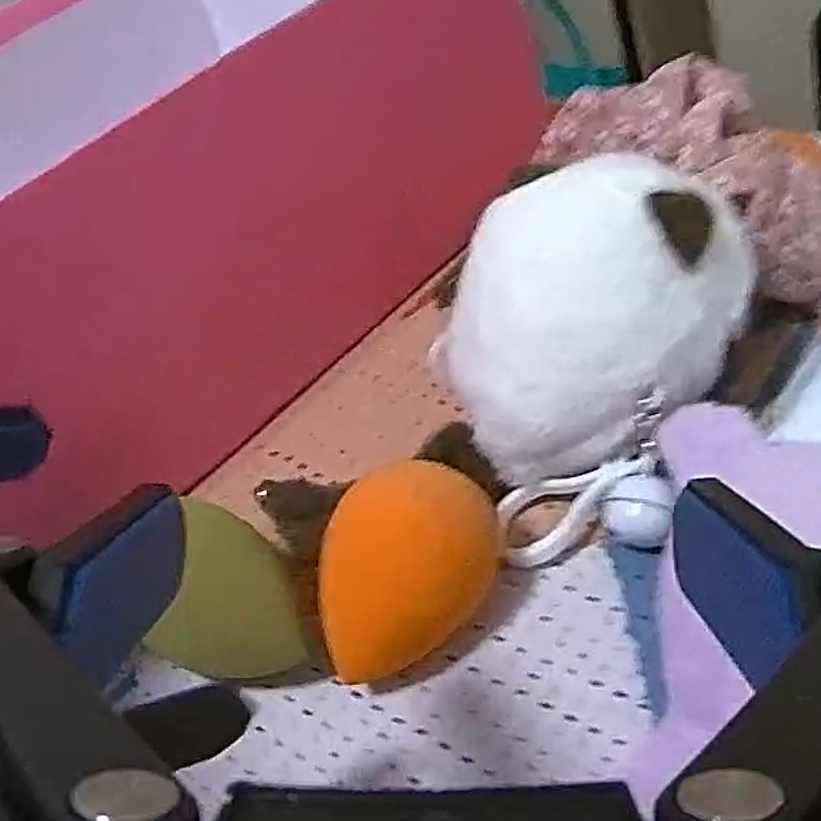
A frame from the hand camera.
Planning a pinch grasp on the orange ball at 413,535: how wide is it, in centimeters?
4.3cm
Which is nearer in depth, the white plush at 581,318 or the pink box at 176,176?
The white plush
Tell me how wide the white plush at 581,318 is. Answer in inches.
3.3in
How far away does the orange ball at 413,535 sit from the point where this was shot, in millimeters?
222mm
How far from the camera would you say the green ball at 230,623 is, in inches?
8.8in
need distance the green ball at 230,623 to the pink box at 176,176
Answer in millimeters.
121mm
